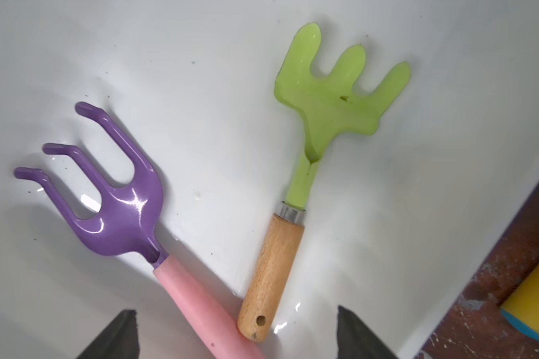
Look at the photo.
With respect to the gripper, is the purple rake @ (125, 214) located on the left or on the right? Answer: left
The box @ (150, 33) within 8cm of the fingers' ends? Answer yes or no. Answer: no
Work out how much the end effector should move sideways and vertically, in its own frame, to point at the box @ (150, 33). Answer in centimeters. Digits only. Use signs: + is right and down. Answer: [-5.8, -8.4]
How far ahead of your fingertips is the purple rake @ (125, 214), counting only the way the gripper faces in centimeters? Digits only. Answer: 8.9
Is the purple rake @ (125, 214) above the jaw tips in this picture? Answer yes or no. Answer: yes
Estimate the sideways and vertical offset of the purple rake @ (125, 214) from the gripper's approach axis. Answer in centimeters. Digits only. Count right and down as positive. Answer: [-7.6, 2.1]
